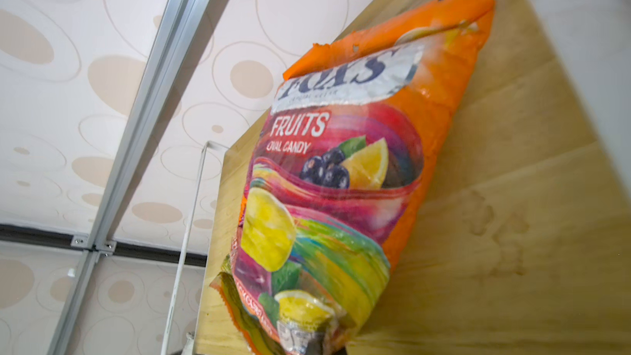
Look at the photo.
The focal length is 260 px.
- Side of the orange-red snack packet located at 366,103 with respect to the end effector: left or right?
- right
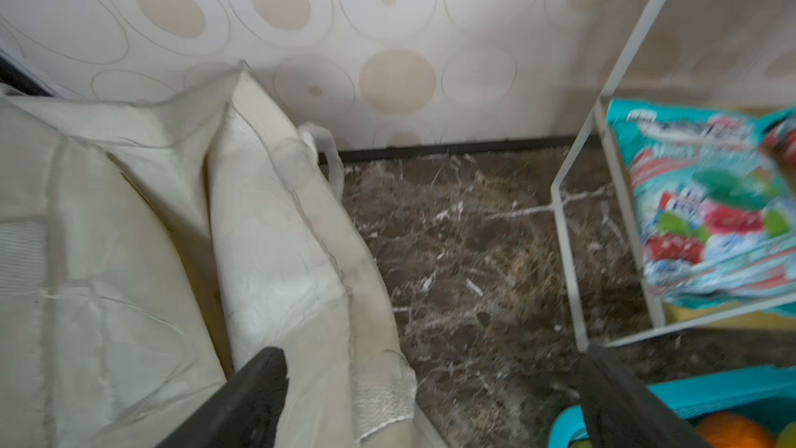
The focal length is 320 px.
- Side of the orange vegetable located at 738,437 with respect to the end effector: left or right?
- right
